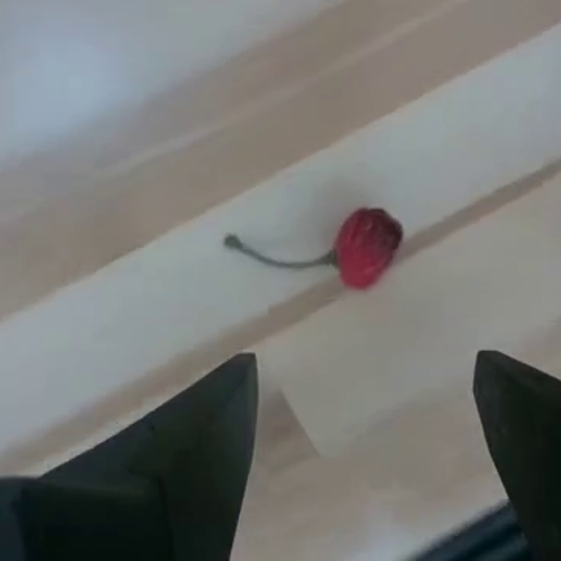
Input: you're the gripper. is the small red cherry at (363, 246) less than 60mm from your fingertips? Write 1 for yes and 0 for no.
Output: 1
